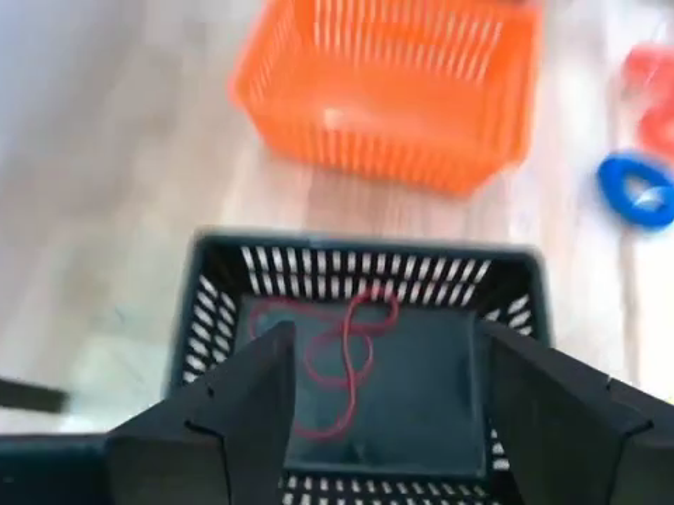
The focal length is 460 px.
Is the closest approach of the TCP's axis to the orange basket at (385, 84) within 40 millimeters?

No.

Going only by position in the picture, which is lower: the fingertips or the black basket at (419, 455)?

The black basket at (419, 455).

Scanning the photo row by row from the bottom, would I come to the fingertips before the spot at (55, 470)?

No.

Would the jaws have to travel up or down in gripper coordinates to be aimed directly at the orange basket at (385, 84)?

Up.

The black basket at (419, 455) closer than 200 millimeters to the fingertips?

Yes.

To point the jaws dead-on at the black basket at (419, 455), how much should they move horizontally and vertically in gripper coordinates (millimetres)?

Right: 26 millimeters, down: 109 millimeters.

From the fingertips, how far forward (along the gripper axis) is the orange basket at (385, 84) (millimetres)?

231 millimeters.

